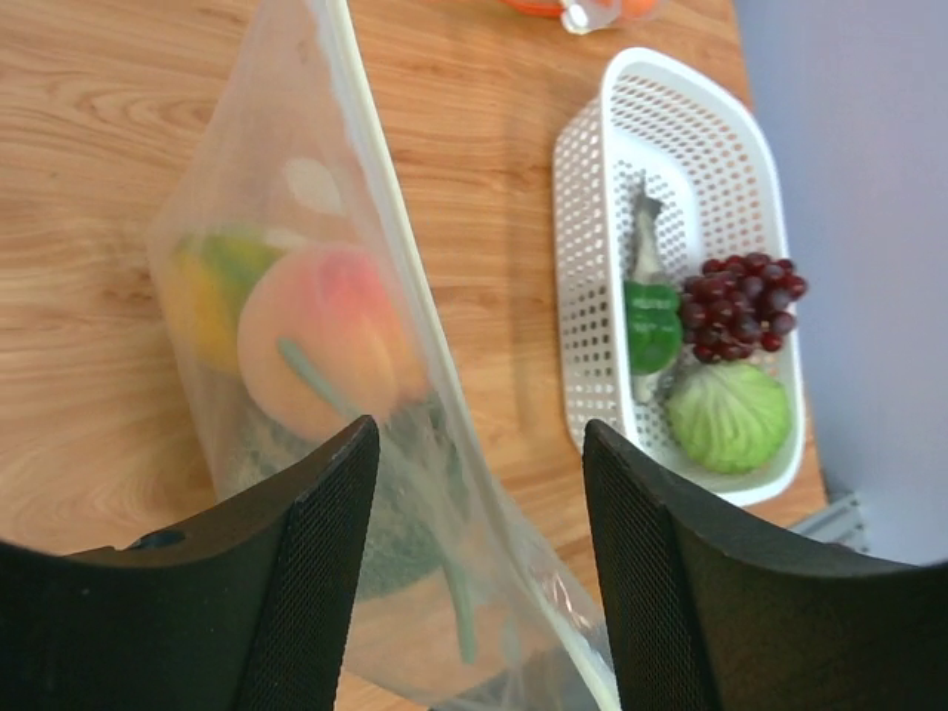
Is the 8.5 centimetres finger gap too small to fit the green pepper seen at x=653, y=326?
no
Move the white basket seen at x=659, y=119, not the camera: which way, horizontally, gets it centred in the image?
left
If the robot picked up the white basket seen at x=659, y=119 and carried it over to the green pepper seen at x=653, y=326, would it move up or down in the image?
down
